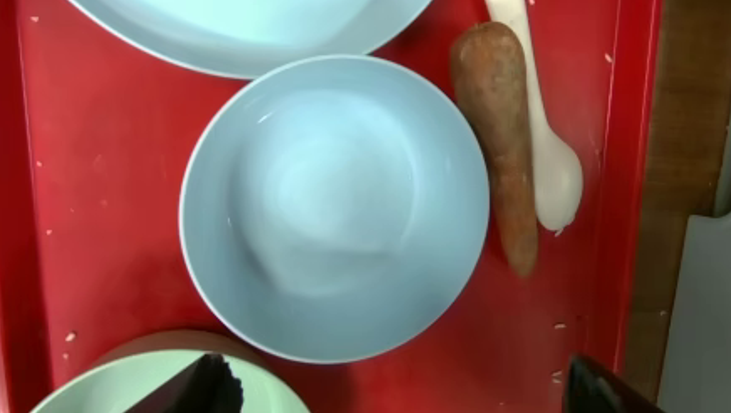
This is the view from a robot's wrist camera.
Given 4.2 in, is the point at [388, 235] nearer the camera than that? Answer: No.
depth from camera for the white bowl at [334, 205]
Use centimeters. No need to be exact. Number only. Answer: 25
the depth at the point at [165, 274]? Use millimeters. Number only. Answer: 243
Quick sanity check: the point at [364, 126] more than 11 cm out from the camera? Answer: Yes.
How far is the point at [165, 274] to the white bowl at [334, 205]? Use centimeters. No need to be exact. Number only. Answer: 8
